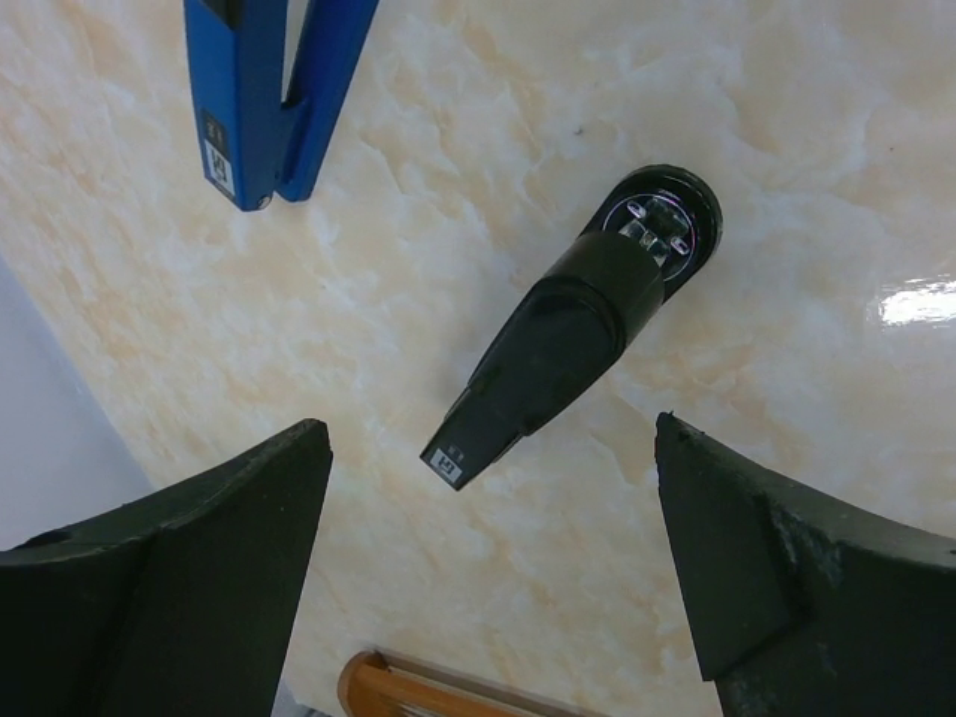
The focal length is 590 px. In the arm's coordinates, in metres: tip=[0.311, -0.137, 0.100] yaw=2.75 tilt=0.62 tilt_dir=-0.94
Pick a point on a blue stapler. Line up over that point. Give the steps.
Blue stapler: pixel (263, 130)
Going straight down, the gripper lands at: (527, 395)
Gap right in the image: about -0.119 m
Gap up in the image: about 0.057 m
Image right, in the arm's axes = (cos(yaw), sin(yaw)) = (cos(2.75), sin(2.75)) = (-0.924, 0.382)
Image up, in the arm's axes = (-sin(yaw), cos(yaw)) = (-0.382, -0.924)
Move = gap right * image right + gap up * image up = -0.119 * (-0.924, 0.382) + 0.057 * (-0.382, -0.924) = (0.088, -0.098) m
New position = tip + move = (0.311, -0.137) + (0.088, -0.098) = (0.399, -0.235) m
Length of the move = sqrt(0.088^2 + (-0.098)^2) = 0.132 m
Lined up already (within 0.02 m)? 0.132 >= 0.02, so no
